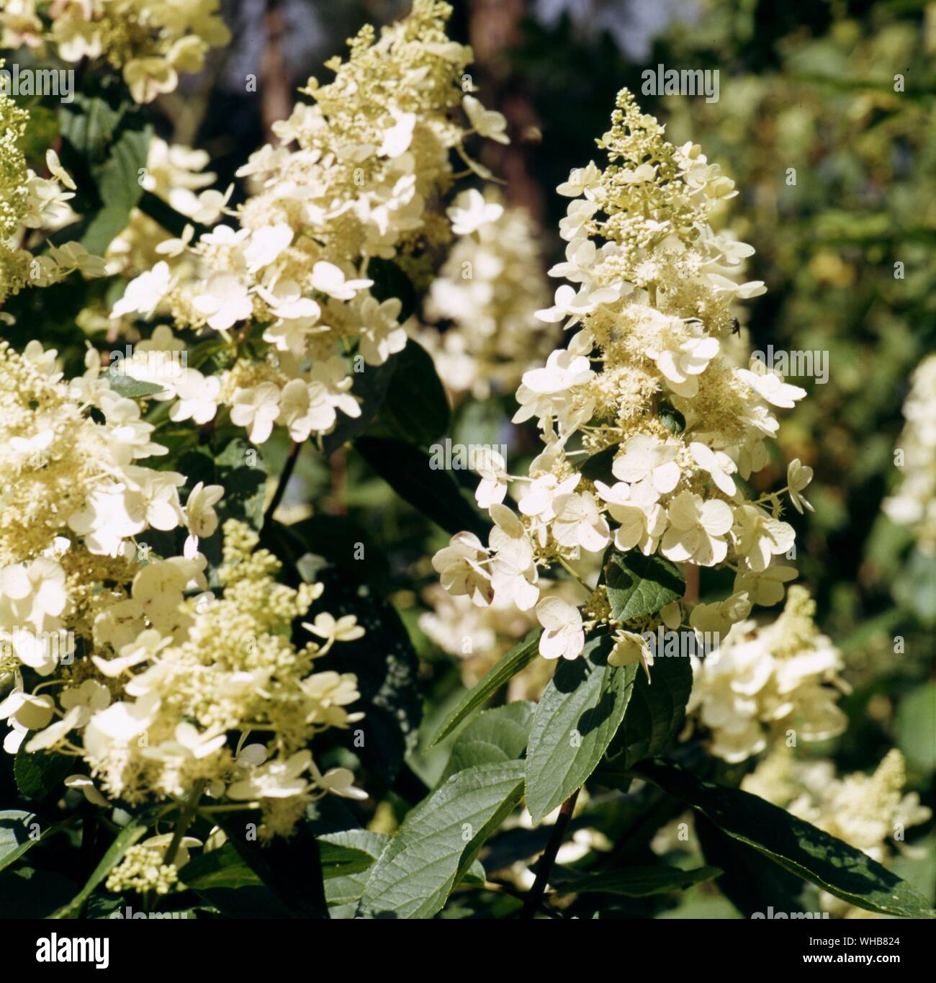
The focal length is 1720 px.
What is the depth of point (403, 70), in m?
0.909
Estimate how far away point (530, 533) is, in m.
0.757
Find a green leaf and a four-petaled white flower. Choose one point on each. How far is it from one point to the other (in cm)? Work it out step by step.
Green leaf: pixel (575, 726), depth ~ 75.8 cm
Four-petaled white flower: pixel (696, 530), depth ~ 72.7 cm
Difference in the image plane ~ 10.0 cm
Depth difference = 75.8 - 72.7 = 3.1 cm
Straight-line distance = sqrt(difference in the image plane**2 + depth difference**2) = sqrt(10.0**2 + 3.1**2) = 10.5 cm
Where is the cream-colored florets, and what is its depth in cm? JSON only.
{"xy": [638, 404], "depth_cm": 74.4}
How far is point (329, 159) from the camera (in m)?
0.874
